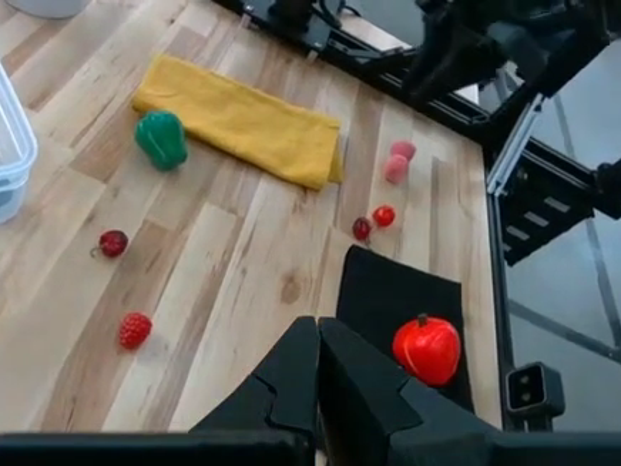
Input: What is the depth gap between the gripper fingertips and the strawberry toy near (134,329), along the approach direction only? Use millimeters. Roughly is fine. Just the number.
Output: 216
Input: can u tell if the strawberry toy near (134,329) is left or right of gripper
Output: left
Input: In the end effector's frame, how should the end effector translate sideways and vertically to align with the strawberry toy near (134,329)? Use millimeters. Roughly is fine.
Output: left by 123 / down by 114
